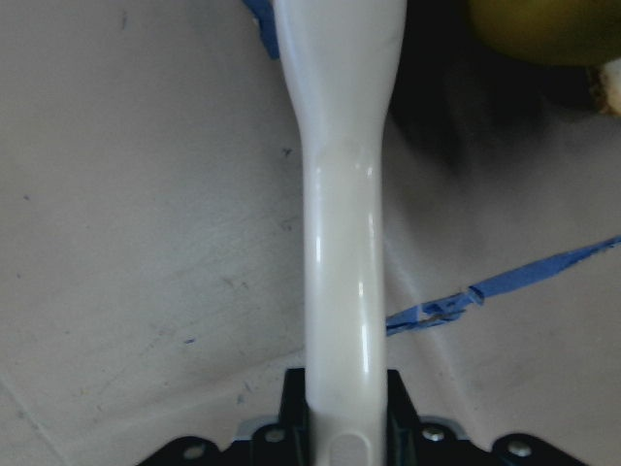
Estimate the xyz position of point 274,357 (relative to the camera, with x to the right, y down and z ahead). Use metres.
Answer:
(-0.021, 0.065, 0.240)

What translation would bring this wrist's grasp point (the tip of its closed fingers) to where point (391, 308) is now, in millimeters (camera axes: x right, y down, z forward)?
(26, -22, 59)

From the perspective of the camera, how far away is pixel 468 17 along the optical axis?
0.160 meters

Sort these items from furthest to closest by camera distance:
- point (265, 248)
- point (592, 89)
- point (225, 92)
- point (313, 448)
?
point (265, 248) > point (225, 92) > point (592, 89) > point (313, 448)

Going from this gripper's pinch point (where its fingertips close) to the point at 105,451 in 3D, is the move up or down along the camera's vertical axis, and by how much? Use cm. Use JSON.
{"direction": "down", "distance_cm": 8.0}

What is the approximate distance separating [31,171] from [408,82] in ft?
0.620

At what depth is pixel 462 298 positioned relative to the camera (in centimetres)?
21.1

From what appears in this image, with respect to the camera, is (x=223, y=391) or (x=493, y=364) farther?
(x=223, y=391)

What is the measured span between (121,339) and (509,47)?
235mm

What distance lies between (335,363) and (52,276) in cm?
19.1

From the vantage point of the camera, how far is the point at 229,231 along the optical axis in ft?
0.722

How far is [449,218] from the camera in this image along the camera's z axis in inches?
7.88

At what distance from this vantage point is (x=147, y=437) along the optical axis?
0.274 metres

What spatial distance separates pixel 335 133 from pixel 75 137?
0.507 ft

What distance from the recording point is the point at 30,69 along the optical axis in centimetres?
21.0

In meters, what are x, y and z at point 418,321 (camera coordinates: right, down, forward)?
(0.051, 0.042, 0.219)

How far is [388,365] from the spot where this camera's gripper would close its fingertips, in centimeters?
7.5

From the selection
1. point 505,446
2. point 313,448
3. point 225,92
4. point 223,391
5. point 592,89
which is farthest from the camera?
point 223,391

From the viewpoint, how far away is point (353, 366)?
0.125m

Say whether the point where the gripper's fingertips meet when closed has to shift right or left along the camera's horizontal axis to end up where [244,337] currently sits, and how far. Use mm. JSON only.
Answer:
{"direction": "left", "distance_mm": 49}

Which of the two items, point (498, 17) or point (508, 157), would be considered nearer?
point (498, 17)

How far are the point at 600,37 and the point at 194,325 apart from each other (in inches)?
8.36

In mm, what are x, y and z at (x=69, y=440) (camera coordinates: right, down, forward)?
(-156, 131, 287)

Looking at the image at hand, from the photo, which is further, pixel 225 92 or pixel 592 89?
pixel 225 92

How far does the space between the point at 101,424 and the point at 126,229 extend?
13.4 cm

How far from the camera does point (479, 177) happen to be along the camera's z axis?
19.2cm

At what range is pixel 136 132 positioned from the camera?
21.1 centimetres
